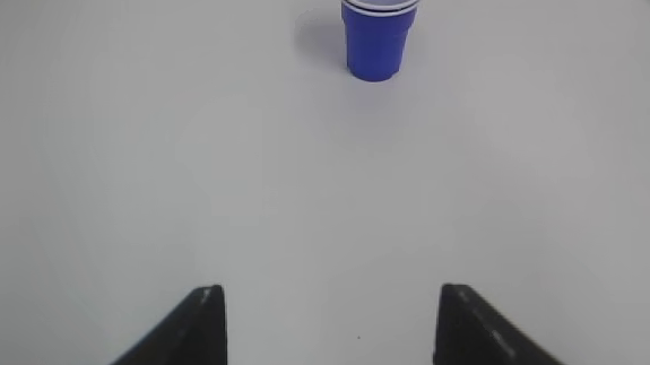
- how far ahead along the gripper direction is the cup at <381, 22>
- 35.6 cm
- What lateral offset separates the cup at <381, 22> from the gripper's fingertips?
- right 4.3 cm
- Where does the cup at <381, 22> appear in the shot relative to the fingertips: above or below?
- above
